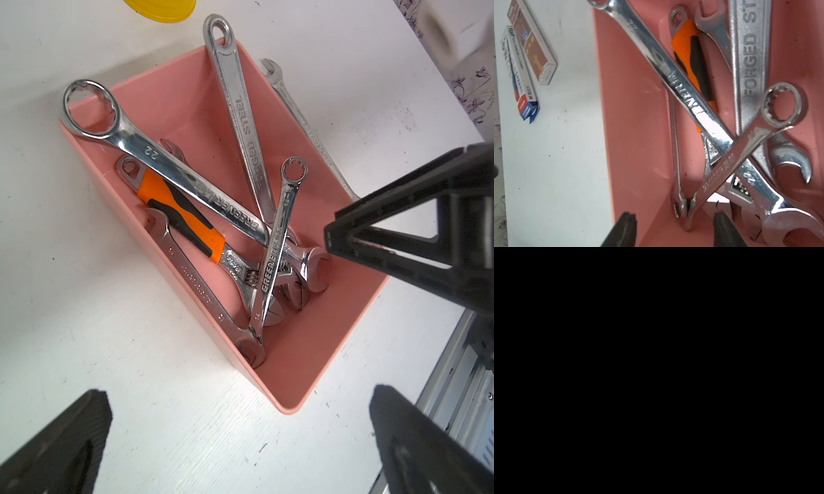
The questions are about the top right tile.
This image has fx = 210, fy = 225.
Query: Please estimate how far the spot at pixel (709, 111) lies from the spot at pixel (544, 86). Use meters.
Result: 0.350
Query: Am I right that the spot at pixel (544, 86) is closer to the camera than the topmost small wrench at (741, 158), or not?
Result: No
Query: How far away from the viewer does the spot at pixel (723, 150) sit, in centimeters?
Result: 15.6
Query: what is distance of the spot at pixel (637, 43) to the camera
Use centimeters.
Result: 16.1
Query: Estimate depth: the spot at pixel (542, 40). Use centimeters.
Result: 38.1
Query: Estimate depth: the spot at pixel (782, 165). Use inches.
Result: 6.7
